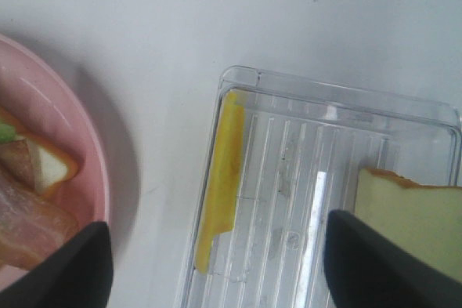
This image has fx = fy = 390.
If this image were displayed mirrored, would the bacon strip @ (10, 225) show up on the left or right half? Right
Starting at the middle of the photo, does the path to the bacon strip head towards or away from the right border? Away from
